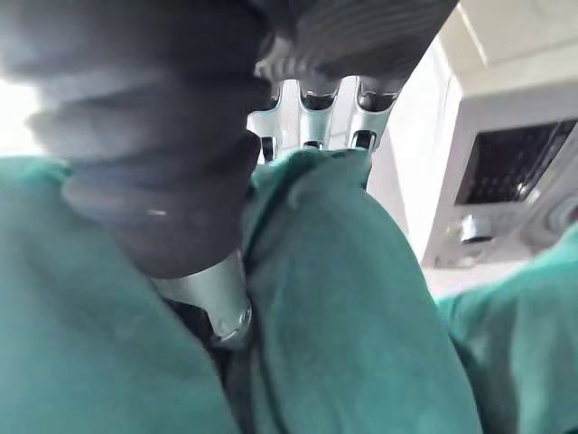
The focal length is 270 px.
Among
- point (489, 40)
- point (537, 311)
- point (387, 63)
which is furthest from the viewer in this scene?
point (489, 40)

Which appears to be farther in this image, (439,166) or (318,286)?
(439,166)

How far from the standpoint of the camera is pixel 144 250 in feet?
0.21

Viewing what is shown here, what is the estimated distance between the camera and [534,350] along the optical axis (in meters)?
0.10

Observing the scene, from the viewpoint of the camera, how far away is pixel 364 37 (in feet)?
0.20

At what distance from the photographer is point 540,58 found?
247mm

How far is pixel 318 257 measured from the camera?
8.7 cm

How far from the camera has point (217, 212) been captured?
0.06m

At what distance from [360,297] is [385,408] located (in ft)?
0.09

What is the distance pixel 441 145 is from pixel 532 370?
0.27 meters

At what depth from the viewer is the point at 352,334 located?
7.7 centimetres

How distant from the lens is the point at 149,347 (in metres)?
0.06

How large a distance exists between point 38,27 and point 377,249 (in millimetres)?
89

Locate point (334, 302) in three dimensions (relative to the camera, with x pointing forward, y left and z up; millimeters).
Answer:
(81, -16, -23)

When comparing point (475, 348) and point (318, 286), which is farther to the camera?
point (475, 348)

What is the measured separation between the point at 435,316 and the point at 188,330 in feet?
0.24

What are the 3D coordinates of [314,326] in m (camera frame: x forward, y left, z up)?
(0.078, -0.010, -0.029)

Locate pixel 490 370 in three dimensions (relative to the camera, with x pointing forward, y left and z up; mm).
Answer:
(110, -86, -59)

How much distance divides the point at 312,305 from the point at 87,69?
7.3cm

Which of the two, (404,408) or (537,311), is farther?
(537,311)

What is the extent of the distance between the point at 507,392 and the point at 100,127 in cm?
15.7

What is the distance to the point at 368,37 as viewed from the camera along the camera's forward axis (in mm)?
62

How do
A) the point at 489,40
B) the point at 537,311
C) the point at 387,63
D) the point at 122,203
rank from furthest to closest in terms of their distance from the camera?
the point at 489,40, the point at 537,311, the point at 387,63, the point at 122,203
